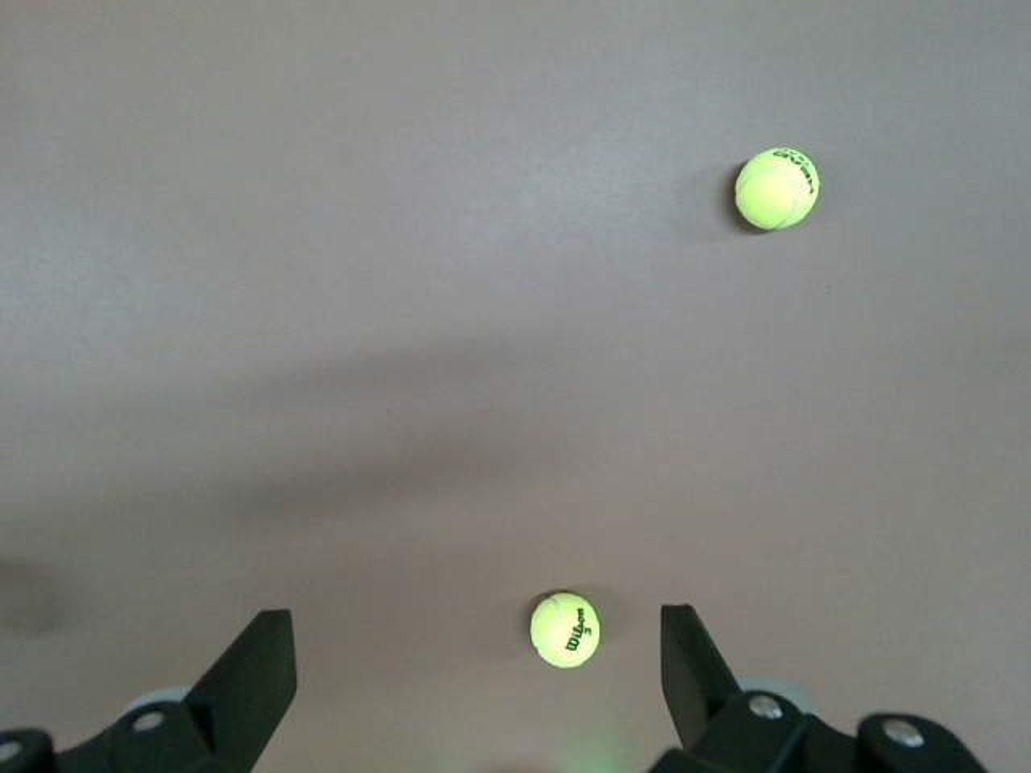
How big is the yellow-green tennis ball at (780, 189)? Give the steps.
Physical size: about 6.7 cm
Edges: (735, 189), (819, 189)
Size in the image = 819 - 735 = 84 px
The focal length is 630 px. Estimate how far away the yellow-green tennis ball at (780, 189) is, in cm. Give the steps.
Distance from the camera = focal length * physical size / size in the image = 630 * 6.7 / 84 = 50.2 cm
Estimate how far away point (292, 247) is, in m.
0.56
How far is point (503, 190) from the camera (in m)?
0.56
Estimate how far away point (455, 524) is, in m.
0.62
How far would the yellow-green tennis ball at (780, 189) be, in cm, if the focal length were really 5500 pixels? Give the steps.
Distance from the camera = focal length * physical size / size in the image = 5500 * 6.7 / 84 = 438.7 cm
